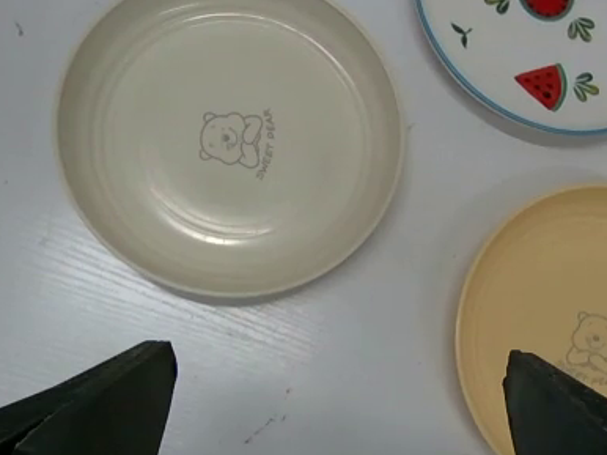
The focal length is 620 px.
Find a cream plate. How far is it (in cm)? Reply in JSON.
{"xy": [231, 129], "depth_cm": 37.6}
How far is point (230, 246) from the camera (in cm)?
36.9
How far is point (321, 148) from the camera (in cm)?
38.3
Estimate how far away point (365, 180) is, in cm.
38.6
